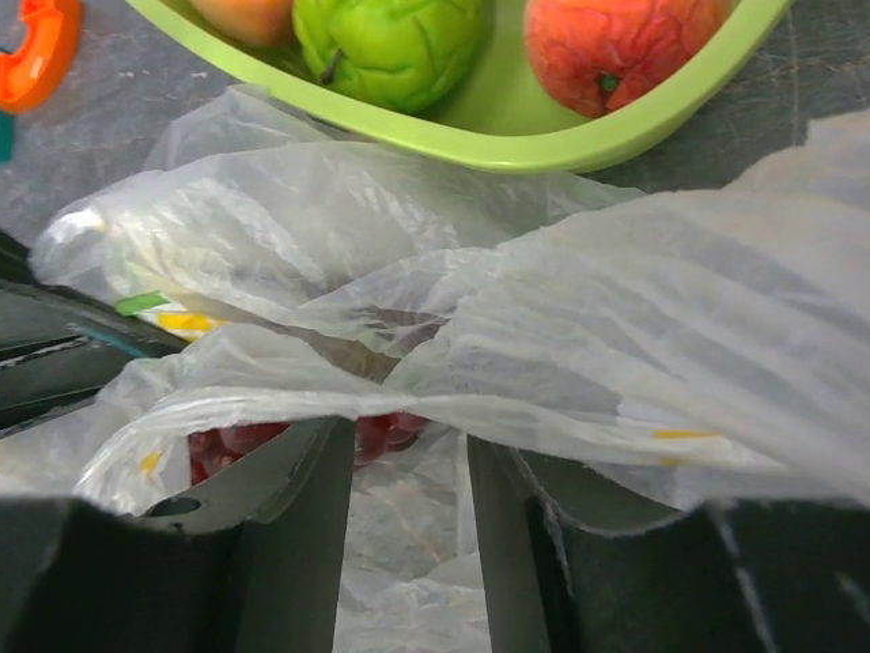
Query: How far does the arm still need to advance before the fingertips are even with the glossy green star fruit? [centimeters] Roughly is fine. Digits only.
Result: 12
